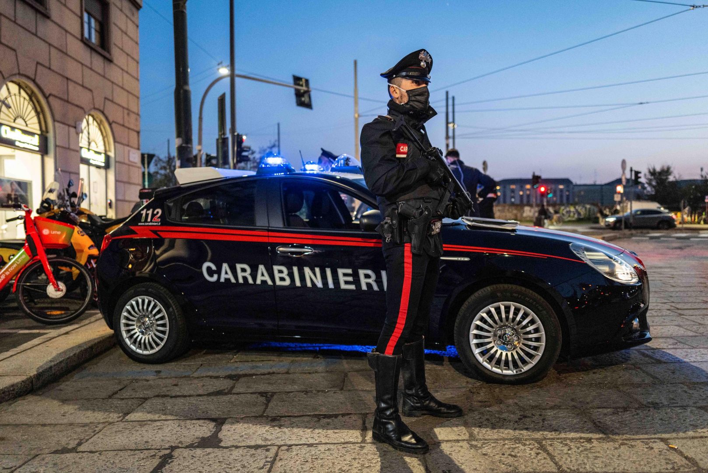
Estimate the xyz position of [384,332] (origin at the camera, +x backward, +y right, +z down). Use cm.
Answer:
(-316, 16, 51)

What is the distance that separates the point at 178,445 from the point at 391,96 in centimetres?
214

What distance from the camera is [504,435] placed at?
10.3ft

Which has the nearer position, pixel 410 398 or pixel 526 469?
pixel 526 469

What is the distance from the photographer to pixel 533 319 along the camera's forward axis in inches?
154

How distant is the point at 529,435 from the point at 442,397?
752 millimetres

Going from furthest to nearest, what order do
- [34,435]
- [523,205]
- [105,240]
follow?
[523,205], [105,240], [34,435]

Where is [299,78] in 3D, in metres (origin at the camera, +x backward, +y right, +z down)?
(-20.41, -1.86, -5.36)

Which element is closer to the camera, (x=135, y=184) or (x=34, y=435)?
(x=34, y=435)

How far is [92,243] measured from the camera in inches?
272

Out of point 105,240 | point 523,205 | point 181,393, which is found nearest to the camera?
point 181,393

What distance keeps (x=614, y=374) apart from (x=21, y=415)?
3.90 m

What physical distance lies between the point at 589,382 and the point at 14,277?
5.75 m

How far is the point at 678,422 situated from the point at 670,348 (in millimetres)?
1827

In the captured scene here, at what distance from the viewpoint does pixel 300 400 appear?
12.5 ft

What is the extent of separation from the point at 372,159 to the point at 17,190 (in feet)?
34.3

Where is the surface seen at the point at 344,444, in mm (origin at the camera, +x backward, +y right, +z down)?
(-3074, -50, 1062)

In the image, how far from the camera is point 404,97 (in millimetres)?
3152

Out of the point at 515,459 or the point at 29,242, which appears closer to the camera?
the point at 515,459

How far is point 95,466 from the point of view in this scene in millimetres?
2875

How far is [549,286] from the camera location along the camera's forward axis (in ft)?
12.8

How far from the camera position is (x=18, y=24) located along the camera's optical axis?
1078 cm

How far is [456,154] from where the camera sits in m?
8.98
